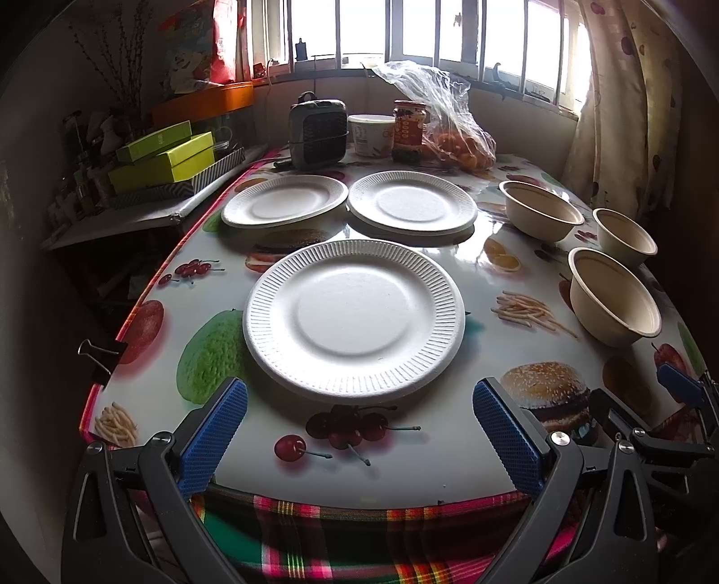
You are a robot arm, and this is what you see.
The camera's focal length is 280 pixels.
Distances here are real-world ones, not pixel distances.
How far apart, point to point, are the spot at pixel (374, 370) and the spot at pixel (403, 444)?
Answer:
0.054 metres
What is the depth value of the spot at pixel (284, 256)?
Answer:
0.281 metres
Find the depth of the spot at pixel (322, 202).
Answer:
0.352 metres
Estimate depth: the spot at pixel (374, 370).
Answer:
0.182 metres
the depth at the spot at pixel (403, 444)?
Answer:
0.148 metres
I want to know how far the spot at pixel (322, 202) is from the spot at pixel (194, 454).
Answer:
0.340 metres
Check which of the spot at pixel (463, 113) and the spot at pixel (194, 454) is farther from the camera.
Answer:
the spot at pixel (463, 113)
